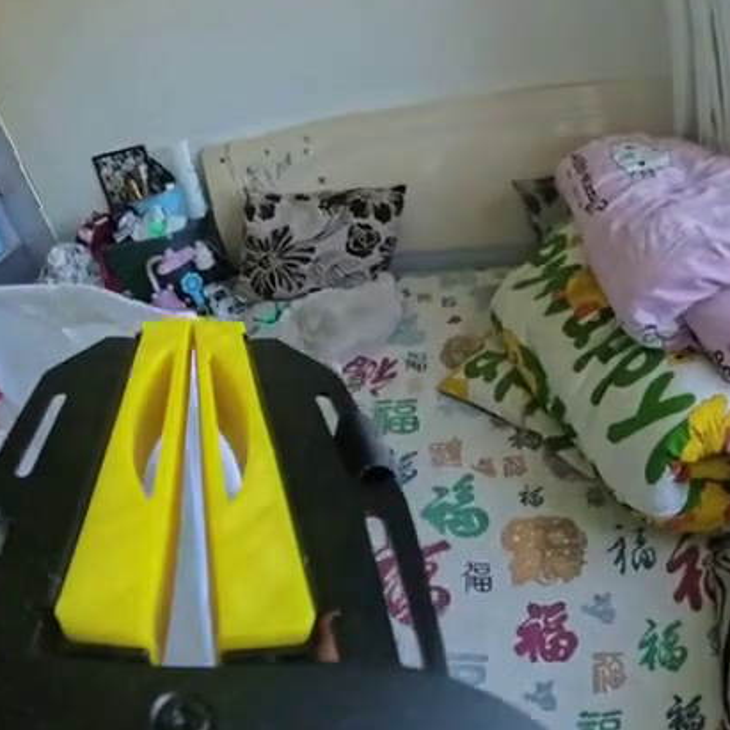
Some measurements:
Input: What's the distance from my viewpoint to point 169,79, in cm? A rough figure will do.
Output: Close to 166 centimeters.
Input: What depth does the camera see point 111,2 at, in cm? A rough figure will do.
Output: 147 centimeters.
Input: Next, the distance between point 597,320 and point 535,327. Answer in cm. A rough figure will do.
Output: It comes to 16 centimeters.
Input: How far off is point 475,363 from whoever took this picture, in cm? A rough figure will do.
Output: Roughly 129 centimeters.
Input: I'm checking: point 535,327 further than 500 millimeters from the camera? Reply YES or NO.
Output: YES.
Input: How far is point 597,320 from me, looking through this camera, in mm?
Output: 1011 millimeters, roughly.
